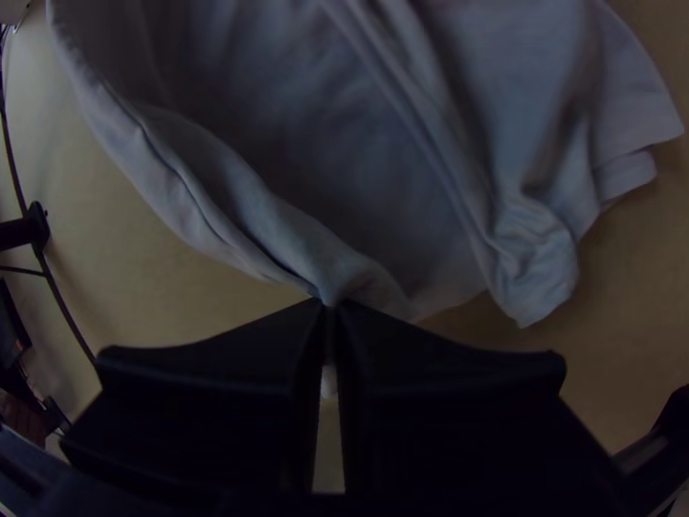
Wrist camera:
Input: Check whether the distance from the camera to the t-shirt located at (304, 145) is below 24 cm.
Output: yep
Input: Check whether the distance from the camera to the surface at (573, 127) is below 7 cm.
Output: nope
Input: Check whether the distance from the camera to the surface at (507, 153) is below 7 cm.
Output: nope
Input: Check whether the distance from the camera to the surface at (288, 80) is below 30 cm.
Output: yep
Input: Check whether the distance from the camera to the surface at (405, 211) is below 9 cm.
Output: nope
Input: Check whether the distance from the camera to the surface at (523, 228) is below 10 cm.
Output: nope
